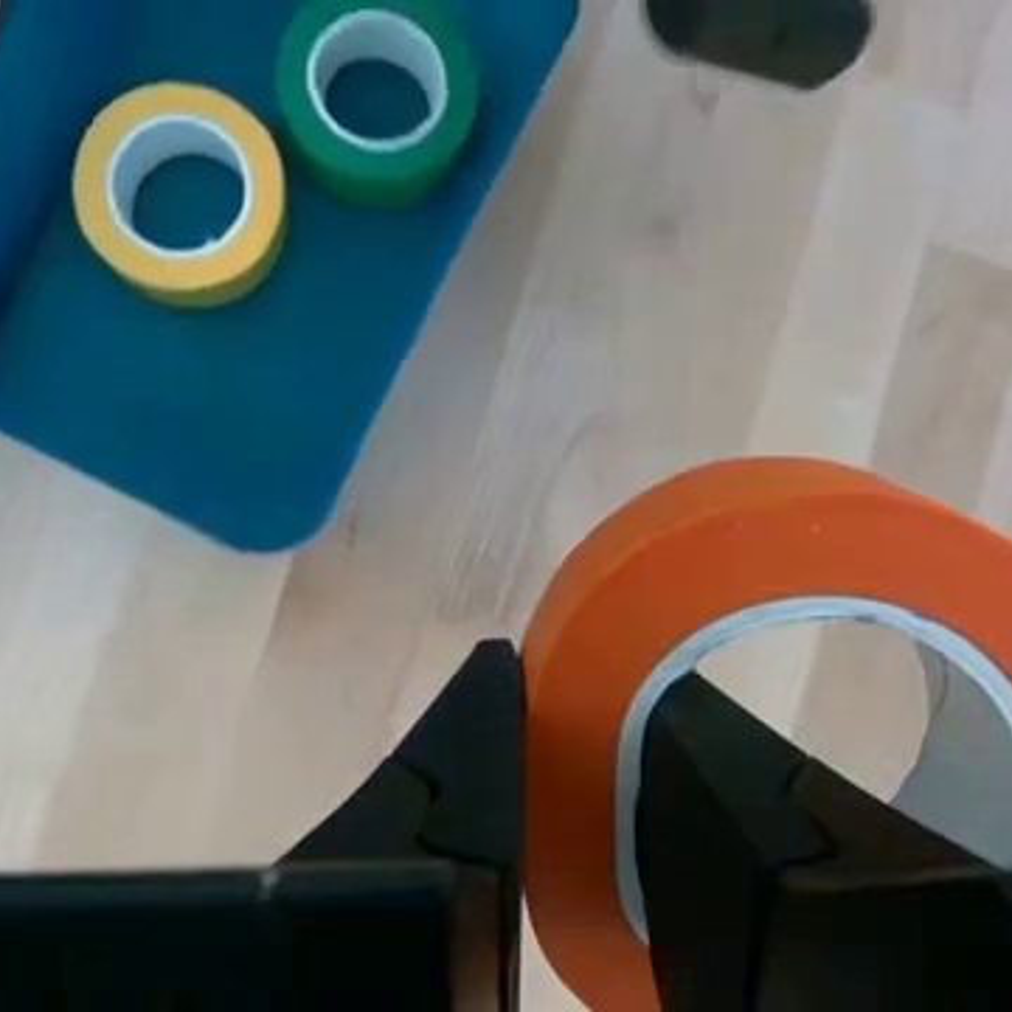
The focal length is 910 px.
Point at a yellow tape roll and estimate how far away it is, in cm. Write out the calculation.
Position in the image: (170, 122)
Endpoints: (179, 85), (179, 305)
Size in pixels = 305 - 85 = 220 px
Actual size: about 6.5 cm
Distance = focal length * actual size / size in pixels = 910 * 6.5 / 220 = 26.9 cm
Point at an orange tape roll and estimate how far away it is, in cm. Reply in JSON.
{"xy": [768, 543], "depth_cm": 8.9}
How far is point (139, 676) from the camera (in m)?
0.292
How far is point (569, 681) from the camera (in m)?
0.091
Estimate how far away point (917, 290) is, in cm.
33.7
